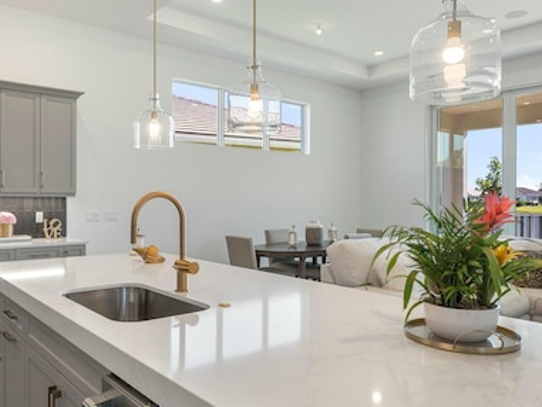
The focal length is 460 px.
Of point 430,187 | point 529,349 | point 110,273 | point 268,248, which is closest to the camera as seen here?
point 529,349

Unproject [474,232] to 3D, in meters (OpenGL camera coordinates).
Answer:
(0.52, -0.07, -1.22)

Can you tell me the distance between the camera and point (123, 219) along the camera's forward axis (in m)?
5.09

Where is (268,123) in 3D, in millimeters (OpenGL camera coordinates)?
(-21, 444, -2536)

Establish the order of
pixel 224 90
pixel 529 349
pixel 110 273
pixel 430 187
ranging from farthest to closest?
pixel 430 187, pixel 224 90, pixel 110 273, pixel 529 349

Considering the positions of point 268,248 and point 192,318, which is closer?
point 192,318

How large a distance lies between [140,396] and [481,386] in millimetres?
753

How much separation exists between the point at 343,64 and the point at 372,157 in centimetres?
174

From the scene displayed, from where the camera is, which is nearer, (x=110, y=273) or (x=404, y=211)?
(x=110, y=273)

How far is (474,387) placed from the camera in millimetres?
962

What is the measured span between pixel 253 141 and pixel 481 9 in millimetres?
3113

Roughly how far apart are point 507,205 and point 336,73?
6131 millimetres

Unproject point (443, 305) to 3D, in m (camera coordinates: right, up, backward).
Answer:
(0.45, -0.27, -1.25)

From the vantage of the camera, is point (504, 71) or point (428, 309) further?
point (504, 71)

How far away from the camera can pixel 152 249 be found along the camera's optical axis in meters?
2.62

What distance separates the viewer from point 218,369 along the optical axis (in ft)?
3.29

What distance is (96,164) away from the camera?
4.87 m

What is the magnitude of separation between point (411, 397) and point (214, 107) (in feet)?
18.3

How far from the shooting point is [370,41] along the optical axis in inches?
246

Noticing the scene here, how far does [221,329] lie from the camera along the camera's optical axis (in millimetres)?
1318

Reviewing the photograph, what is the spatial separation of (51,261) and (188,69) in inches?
147

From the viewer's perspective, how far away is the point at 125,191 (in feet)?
16.8

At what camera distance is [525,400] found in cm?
91
